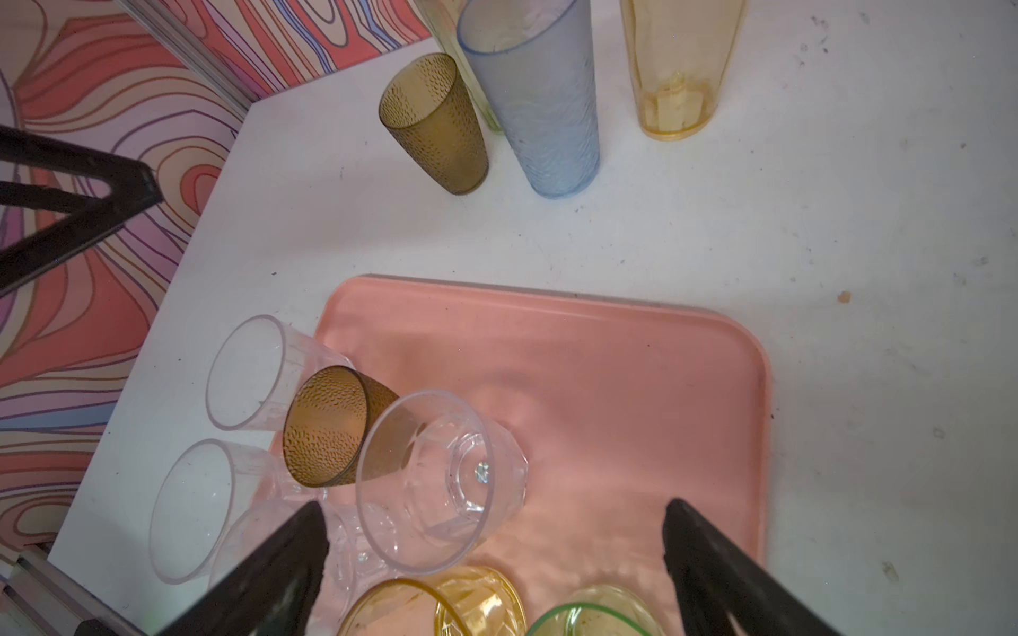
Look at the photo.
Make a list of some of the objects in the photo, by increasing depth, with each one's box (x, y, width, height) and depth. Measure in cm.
1. blue cup: [457, 0, 143, 198], 20.4 cm
2. brown cup: [283, 366, 115, 122], 23.8 cm
3. pink tray: [316, 277, 455, 357], 24.2 cm
4. clear plastic cup: [148, 439, 141, 146], 24.6 cm
5. clear plastic cup: [209, 499, 187, 137], 27.7 cm
6. brown cup: [379, 53, 110, 142], 34.4 cm

